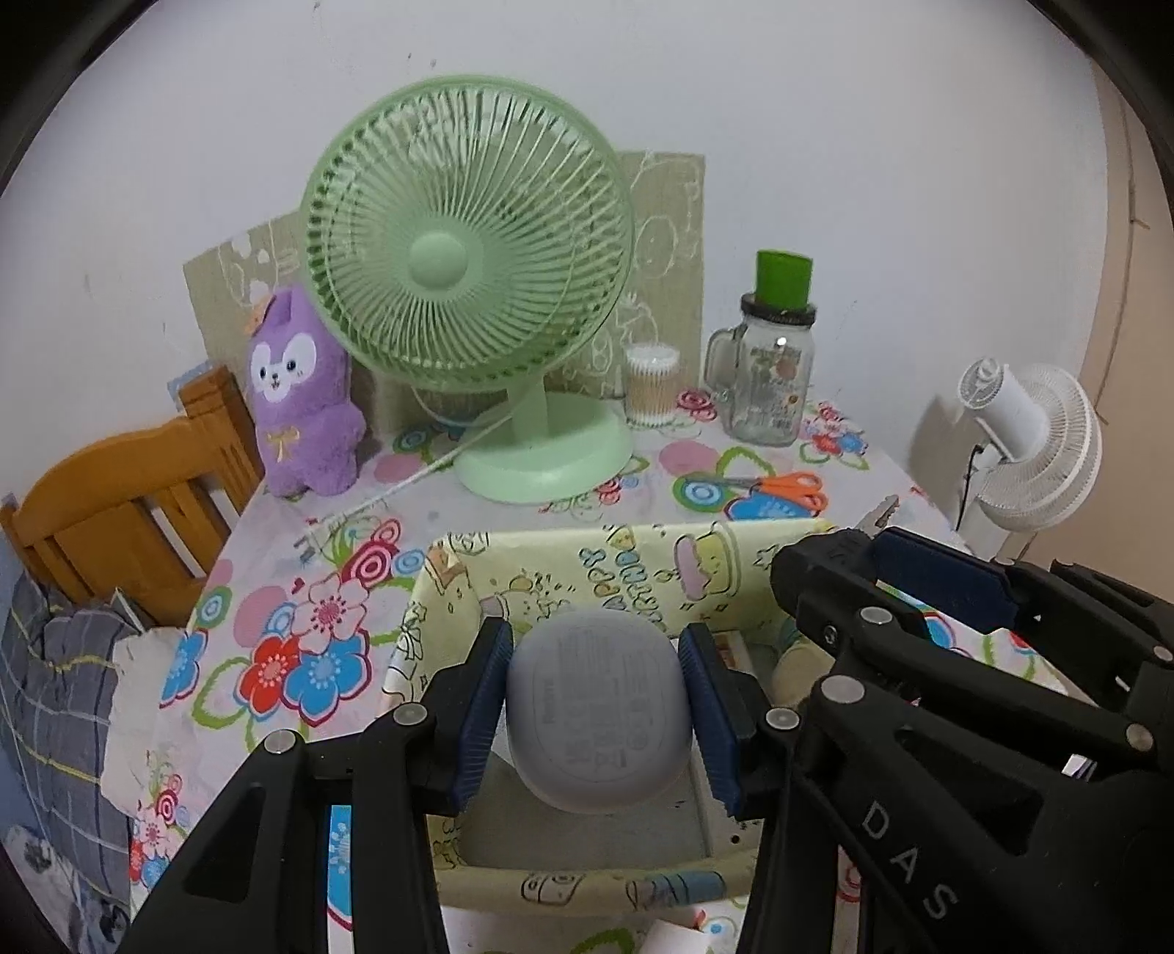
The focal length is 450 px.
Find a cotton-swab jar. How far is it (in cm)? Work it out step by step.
Location: (650, 365)
Edges: (624, 383), (678, 385)
Size in pixels = sqrt((678 - 624)^2 + (385 - 383)^2) = 54 px
Real size ≈ 5.5 cm
Distance from the camera = focal length * real size / size in pixels = 450 * 5.5 / 54 = 45.8 cm
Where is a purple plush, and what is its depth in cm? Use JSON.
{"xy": [312, 428], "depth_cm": 36.9}
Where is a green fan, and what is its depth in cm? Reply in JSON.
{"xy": [467, 216], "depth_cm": 19.7}
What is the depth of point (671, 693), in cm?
9.9
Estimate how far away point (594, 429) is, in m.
0.419
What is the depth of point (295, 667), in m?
0.259
